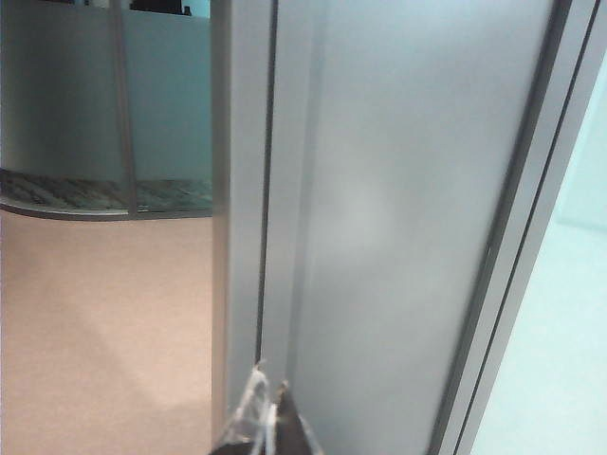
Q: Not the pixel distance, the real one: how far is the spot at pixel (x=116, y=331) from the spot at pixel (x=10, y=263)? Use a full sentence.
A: The distance of the spot at pixel (x=116, y=331) from the spot at pixel (x=10, y=263) is about 75.8cm.
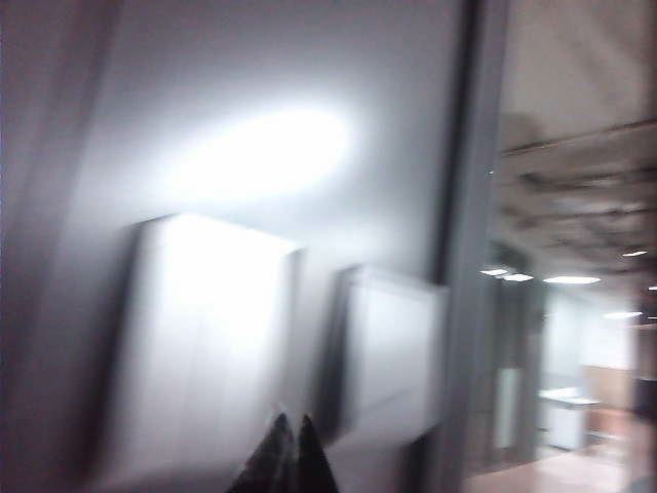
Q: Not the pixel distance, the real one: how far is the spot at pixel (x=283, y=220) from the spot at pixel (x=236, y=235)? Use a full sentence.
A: The distance of the spot at pixel (x=283, y=220) from the spot at pixel (x=236, y=235) is about 3.0cm.
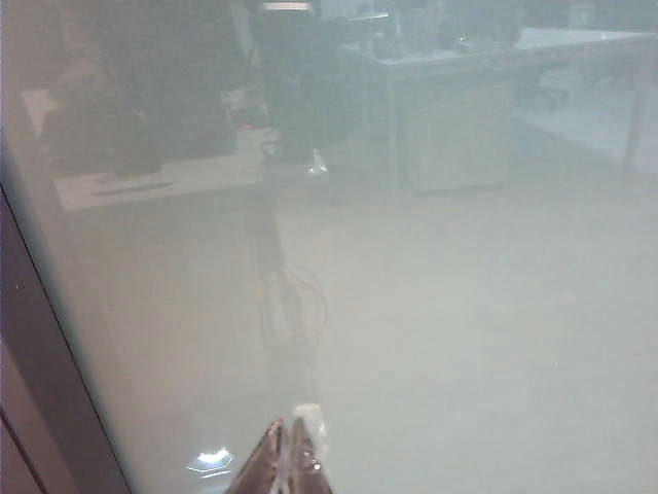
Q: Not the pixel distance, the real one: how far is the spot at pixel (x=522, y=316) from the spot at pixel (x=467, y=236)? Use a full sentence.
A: The distance of the spot at pixel (x=522, y=316) from the spot at pixel (x=467, y=236) is about 9.8cm.
